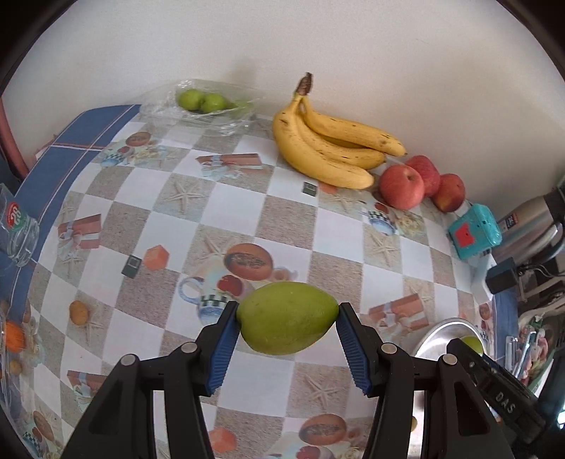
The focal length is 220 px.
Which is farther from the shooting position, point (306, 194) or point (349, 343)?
point (306, 194)

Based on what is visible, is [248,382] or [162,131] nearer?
[248,382]

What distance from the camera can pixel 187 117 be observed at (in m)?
0.23

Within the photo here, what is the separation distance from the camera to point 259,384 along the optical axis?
0.18 m

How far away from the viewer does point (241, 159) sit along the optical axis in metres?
0.29

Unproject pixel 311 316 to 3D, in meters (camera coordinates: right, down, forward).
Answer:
(0.012, 0.032, 0.097)

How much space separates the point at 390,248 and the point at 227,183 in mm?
237

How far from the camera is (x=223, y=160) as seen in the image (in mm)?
283

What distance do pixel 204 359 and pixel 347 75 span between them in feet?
1.34

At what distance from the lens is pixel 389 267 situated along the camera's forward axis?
0.858 ft

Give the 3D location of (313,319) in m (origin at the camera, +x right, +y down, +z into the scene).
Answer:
(0.013, 0.033, 0.097)

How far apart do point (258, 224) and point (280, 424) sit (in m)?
0.22

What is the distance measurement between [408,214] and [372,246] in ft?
0.39

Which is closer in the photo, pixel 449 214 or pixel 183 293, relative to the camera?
pixel 183 293

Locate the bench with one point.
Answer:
(233, 198)

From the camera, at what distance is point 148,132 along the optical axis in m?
0.28

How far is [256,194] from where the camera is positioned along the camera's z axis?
0.27m

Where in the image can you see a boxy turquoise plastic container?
[475,231]

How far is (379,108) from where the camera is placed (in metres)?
0.30
